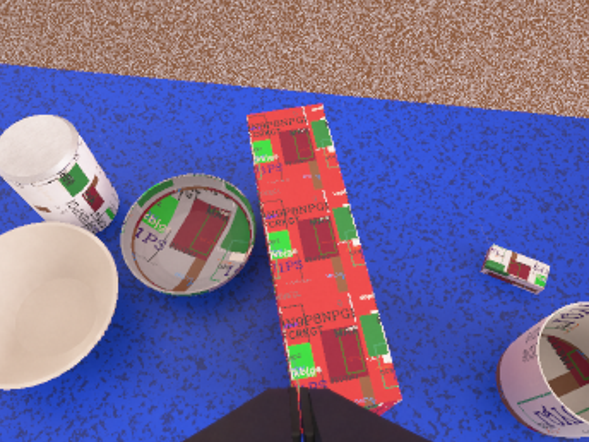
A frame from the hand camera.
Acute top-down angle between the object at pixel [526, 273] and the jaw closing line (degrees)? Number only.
26
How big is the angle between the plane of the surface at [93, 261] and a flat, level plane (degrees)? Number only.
55
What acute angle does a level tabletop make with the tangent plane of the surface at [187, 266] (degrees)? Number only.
0
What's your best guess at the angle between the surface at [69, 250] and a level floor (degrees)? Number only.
54
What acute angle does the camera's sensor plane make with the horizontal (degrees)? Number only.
29
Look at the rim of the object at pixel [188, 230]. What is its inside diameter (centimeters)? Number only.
13
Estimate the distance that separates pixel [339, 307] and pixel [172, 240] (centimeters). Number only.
23
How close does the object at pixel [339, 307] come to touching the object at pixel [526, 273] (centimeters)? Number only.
14
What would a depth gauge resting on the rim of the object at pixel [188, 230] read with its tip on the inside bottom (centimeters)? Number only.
3
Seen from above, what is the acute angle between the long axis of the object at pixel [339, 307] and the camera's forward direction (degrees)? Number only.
9
